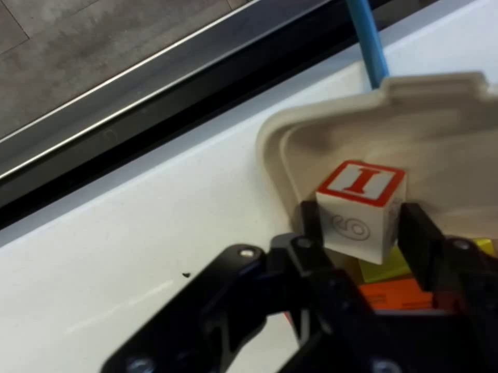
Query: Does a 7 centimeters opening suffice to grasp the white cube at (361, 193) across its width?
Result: yes
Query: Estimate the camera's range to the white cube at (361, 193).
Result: 15.4 centimeters
